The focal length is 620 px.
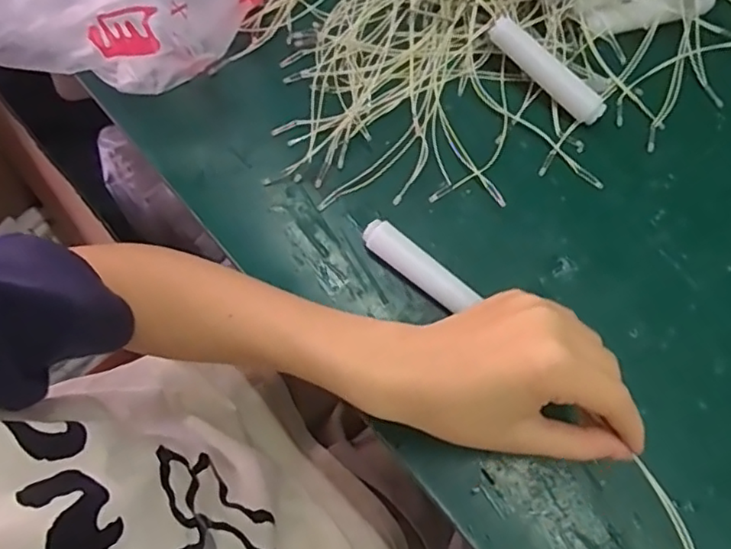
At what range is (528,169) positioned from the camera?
0.406 metres

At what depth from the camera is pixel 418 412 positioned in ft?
0.949

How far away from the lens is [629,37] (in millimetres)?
430

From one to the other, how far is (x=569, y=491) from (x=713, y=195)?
0.212m

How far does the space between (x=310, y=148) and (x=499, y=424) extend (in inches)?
8.66

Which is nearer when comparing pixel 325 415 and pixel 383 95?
pixel 383 95

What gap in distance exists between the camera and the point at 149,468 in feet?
1.139

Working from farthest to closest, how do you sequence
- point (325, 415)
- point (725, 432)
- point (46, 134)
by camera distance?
1. point (46, 134)
2. point (325, 415)
3. point (725, 432)

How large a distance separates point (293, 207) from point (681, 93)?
0.273 m

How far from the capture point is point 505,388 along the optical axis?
272mm

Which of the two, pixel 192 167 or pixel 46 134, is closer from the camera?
pixel 192 167

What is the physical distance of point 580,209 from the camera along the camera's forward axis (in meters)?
0.398

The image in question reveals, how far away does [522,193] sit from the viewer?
1.310 ft

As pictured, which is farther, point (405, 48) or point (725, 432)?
point (405, 48)

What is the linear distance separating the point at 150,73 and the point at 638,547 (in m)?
0.418

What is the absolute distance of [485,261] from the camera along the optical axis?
386 mm

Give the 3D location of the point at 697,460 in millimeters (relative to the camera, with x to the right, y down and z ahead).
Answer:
(191, 107, 351)

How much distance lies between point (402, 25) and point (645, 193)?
19.9cm

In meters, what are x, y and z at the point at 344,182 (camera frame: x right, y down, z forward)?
(-0.014, -0.061, 0.408)

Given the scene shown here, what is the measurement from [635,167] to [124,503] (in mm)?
362

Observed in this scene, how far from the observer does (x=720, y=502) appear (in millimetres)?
343

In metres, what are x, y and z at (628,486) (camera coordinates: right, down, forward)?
(0.148, 0.119, 0.343)

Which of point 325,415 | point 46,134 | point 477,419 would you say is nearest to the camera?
point 477,419
